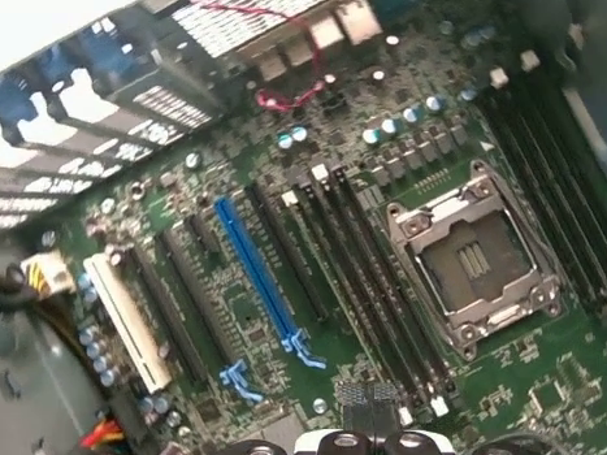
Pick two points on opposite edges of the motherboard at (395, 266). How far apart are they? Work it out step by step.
Physical size ≈ 31.0 cm
Opposite edges: (130, 395), (598, 168)
Apparent size = √((598 - 130)² + (395 - 168)²) = 520 px
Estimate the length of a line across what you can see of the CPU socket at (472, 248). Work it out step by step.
Physical size ≈ 8.4 cm
Opposite edges: (445, 194), (511, 323)
Apparent size = √((511 - 445)² + (323 - 194)²) = 145 px
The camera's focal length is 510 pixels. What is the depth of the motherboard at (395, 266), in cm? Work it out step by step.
Distance from the camera = focal length × physical size / apparent size = 510 × 31.0 / 520 = 30.4 cm
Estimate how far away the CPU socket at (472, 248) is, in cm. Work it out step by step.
Distance from the camera = focal length × physical size / apparent size = 510 × 8.4 / 145 = 29.5 cm
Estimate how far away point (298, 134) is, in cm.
29.7
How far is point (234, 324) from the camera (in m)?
0.308
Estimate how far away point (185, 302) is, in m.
0.305
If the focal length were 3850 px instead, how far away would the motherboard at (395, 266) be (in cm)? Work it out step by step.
Distance from the camera = focal length × physical size / apparent size = 3850 × 31.0 / 520 = 229.5 cm
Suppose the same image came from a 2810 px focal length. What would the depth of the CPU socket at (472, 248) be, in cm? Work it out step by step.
Distance from the camera = focal length × physical size / apparent size = 2810 × 8.4 / 145 = 162.8 cm
